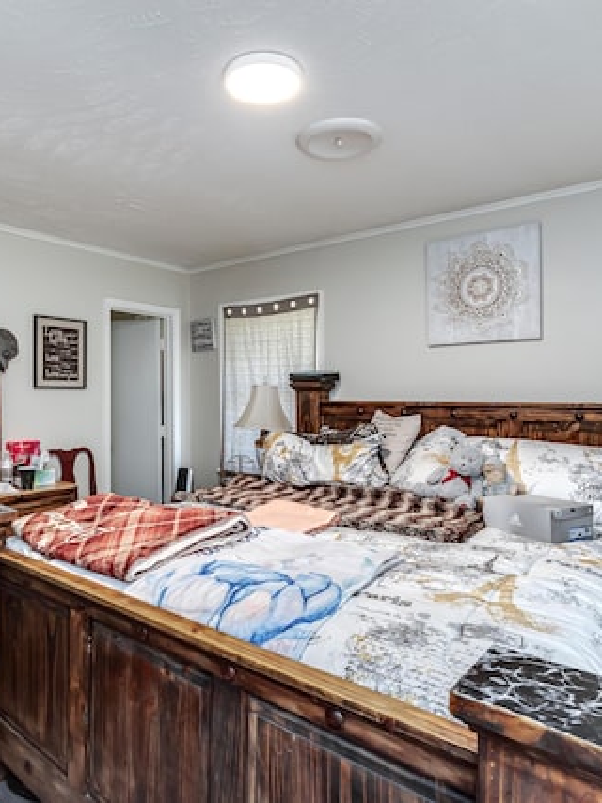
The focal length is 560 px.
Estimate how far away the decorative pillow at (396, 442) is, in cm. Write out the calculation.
Edge pixels: (389, 413), (389, 475)
Real size ~ 34.8 cm
Size in the image = 475 - 413 = 62 px
Depth = focal length * real size / size in the image = 560 * 34.8 / 62 = 314.3 cm
